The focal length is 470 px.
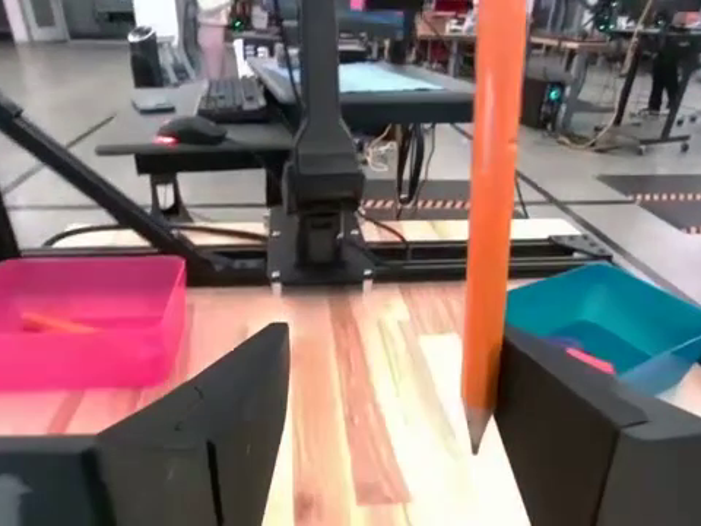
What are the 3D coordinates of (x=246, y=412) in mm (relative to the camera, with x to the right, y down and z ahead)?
(-16, 23, 70)

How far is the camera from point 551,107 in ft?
14.39

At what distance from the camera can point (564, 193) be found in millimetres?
3237

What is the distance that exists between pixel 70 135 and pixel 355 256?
3.07 m

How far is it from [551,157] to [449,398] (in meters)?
3.99

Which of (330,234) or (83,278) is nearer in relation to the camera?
(83,278)

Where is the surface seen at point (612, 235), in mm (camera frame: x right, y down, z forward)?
(1470, -152, 2703)

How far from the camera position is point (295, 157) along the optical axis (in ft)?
1.63

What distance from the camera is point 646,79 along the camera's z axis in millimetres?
4387

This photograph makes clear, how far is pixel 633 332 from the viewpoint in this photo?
507 mm

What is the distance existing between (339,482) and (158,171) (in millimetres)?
706

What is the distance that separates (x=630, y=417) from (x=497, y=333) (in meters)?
0.03

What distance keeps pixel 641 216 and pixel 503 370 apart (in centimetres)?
335.4

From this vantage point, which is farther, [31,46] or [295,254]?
[31,46]

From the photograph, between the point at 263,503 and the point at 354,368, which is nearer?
the point at 263,503

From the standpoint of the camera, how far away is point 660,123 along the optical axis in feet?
14.53

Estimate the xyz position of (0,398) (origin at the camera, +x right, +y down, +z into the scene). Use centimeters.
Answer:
(-29.7, 11.5, 38.6)

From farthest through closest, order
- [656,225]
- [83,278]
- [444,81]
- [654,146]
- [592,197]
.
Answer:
1. [654,146]
2. [592,197]
3. [656,225]
4. [444,81]
5. [83,278]

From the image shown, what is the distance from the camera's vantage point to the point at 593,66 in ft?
15.15

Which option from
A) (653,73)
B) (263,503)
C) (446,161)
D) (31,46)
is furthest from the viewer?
(31,46)

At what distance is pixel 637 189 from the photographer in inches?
131.90

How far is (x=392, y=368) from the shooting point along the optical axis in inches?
17.69

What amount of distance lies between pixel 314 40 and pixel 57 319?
0.38 meters
